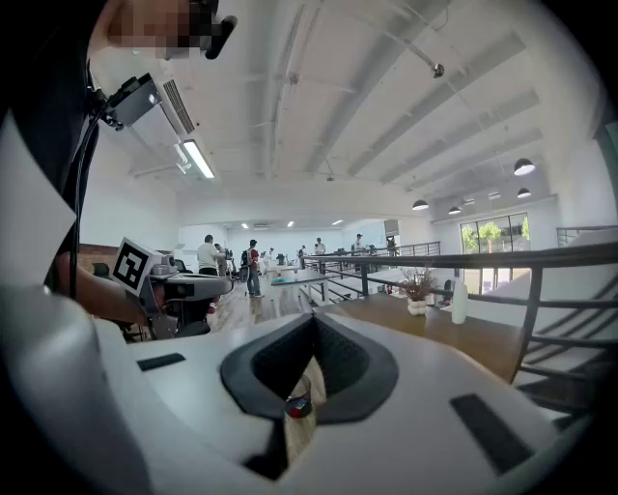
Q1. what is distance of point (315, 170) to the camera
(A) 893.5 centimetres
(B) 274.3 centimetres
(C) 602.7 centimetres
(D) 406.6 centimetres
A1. (D)

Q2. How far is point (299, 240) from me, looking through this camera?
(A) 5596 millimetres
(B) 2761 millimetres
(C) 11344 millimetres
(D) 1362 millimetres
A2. (A)

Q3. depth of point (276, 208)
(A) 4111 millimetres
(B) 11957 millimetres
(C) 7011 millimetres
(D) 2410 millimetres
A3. (A)

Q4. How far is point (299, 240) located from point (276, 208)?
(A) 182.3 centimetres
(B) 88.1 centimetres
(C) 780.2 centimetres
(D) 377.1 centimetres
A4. (A)

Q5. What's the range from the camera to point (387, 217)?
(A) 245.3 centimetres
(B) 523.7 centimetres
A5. (B)

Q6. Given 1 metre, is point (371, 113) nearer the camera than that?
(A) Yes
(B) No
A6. (B)

